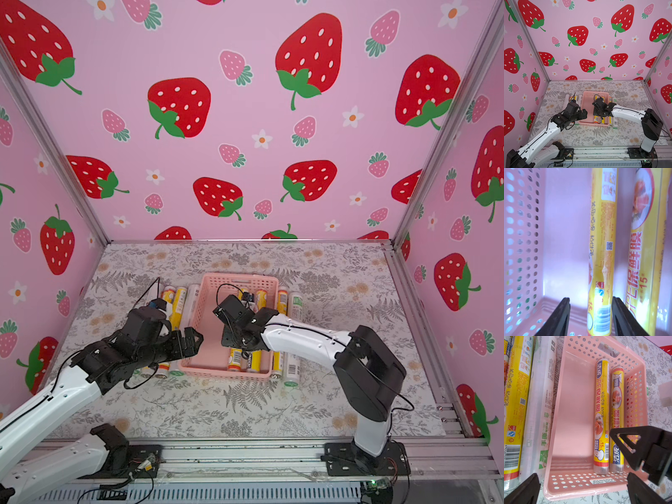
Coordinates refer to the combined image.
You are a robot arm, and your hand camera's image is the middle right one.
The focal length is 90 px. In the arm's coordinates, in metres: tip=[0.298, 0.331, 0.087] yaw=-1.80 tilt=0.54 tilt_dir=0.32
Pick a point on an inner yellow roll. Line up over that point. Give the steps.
Inner yellow roll: at (602, 240)
Where the gripper would land: (598, 289)
Gap right in the picture ≈ 0.005 m
Gap up in the picture ≈ 0.063 m
Picture right, in the arm's axes = (cos(yaw), sin(yaw)) = (cos(-1.80), sin(-1.80)) = (-0.227, -0.974)
Picture up, in the arm's axes = (-sin(yaw), cos(yaw)) = (0.974, -0.227)
Move = gap right × picture right + gap up × picture up = 0.005 × (-0.227, -0.974) + 0.063 × (0.974, -0.227) = (0.060, -0.019) m
New position = tip + move = (0.298, 0.331) + (0.060, -0.019) = (0.358, 0.312) m
Length of the move = √(0.060² + (-0.019)²) = 0.063 m
Lined up before moving (within 0.02 m)? 0.063 ≥ 0.02, so no
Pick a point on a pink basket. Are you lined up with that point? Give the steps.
Pink basket: at (521, 240)
Where the gripper would land: (598, 289)
Gap right in the picture ≈ -0.134 m
Gap up in the picture ≈ 0.064 m
Picture right, in the arm's axes = (cos(yaw), sin(yaw)) = (cos(-1.80), sin(-1.80)) = (-0.227, -0.974)
Picture up, in the arm's axes = (-sin(yaw), cos(yaw)) = (0.974, -0.227)
Move = gap right × picture right + gap up × picture up = -0.134 × (-0.227, -0.974) + 0.064 × (0.974, -0.227) = (0.093, 0.116) m
New position = tip + move = (0.298, 0.331) + (0.093, 0.116) = (0.391, 0.447) m
Length of the move = √(0.093² + 0.116²) = 0.149 m
Lined up (within 0.02 m)? 0.149 ≥ 0.02, so no
